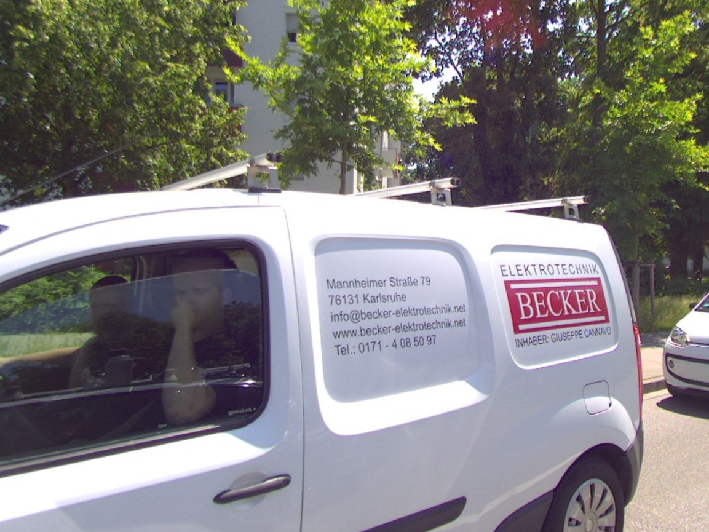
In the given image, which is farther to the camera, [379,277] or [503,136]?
[503,136]

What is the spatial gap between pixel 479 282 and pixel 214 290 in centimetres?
108

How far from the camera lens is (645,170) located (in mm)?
12104

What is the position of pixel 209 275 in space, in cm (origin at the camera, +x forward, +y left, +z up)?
(198, 45, -3)

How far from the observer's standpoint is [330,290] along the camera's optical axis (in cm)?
210

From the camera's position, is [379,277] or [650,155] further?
[650,155]

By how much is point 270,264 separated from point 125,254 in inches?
16.9

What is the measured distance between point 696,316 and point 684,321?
155 millimetres

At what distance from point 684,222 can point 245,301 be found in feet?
88.6

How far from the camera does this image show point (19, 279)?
1.61 metres

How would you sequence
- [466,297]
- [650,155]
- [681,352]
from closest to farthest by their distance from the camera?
1. [466,297]
2. [681,352]
3. [650,155]

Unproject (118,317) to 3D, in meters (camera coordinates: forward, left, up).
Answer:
(2.58, 0.95, -0.20)

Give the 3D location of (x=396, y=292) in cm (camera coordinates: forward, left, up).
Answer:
(225, -16, -9)

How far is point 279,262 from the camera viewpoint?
199 centimetres

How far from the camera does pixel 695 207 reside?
76.9 feet

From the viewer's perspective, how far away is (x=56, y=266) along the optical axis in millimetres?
1625

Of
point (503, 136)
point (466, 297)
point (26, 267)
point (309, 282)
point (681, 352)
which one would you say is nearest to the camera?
point (26, 267)

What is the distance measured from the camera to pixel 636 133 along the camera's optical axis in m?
12.5

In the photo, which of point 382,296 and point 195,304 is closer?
point 195,304

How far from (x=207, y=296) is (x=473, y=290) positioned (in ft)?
3.53

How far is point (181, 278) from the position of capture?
1990mm

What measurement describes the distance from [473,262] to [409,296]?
1.33 ft

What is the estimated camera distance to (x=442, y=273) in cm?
243
